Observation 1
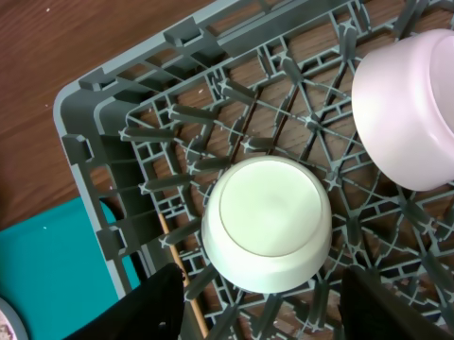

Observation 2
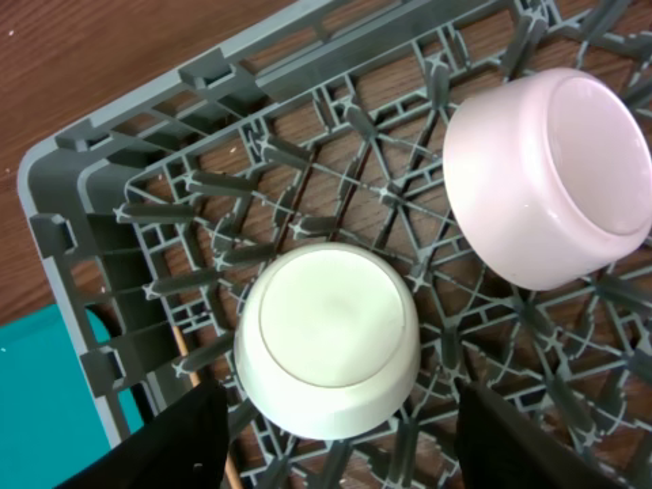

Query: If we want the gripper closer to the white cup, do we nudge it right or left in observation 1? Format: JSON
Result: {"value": "right"}
